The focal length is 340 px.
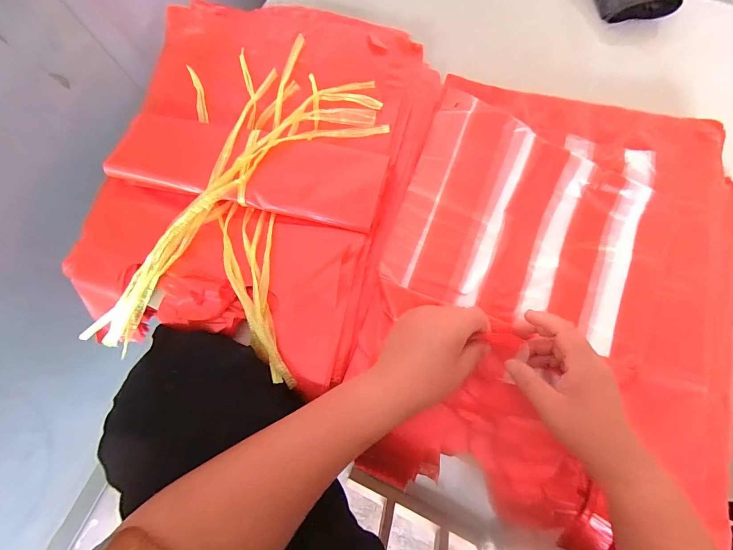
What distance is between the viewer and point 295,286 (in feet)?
1.36

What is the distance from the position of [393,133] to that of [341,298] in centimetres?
24.4

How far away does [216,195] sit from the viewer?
41.7 centimetres

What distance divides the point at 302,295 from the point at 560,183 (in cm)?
34.4

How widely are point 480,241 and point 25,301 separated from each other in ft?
2.75

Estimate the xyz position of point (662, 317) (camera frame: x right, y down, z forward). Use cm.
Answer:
(34.2, 5.0, 39.3)

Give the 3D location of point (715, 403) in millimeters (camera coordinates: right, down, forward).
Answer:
(379, 140, 369)

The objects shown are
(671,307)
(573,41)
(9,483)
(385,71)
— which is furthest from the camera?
(9,483)

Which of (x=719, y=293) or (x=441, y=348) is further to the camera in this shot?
(x=719, y=293)

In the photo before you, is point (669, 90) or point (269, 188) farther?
point (669, 90)

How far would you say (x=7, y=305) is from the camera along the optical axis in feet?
1.93

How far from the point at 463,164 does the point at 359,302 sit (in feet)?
0.72

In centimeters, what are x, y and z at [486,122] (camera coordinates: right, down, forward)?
(15.1, -19.2, 43.0)

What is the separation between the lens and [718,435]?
14.17 inches

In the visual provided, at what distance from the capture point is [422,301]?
39.1 cm

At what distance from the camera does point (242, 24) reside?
527mm

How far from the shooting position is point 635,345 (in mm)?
387

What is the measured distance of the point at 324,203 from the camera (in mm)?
447

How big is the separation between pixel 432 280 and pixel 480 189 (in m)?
0.13

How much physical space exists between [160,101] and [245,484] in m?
0.52

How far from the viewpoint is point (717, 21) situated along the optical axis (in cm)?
52.1

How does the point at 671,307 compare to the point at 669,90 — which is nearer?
the point at 671,307

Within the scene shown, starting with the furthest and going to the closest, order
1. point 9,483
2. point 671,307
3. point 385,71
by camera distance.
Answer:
point 9,483 > point 385,71 > point 671,307
